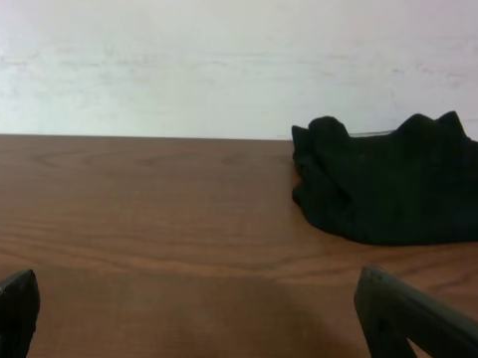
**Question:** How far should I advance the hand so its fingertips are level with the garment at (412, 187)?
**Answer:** Around 27.4cm forward.

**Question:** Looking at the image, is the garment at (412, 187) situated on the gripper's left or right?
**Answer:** Right.

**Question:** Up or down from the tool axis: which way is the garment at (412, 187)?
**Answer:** Go down.

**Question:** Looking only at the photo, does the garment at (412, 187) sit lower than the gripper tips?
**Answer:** No.

